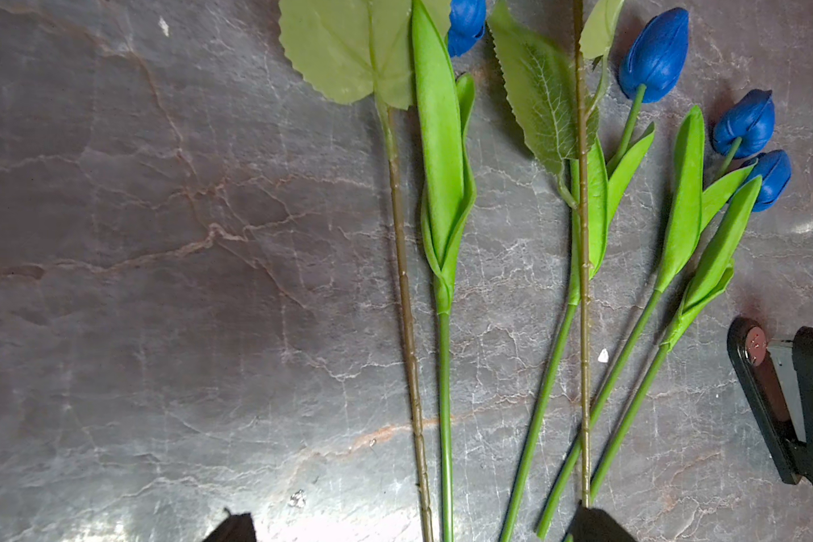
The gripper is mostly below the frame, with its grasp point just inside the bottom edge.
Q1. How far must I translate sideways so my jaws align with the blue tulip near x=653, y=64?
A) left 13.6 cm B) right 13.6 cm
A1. B

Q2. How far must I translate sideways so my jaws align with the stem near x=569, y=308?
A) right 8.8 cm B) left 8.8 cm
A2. A

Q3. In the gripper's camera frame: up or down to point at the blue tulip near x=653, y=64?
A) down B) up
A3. B

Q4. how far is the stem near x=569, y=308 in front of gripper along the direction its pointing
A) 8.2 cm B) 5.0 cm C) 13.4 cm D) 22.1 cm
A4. C

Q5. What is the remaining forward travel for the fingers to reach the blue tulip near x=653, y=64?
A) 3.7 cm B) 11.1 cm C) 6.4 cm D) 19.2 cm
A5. D

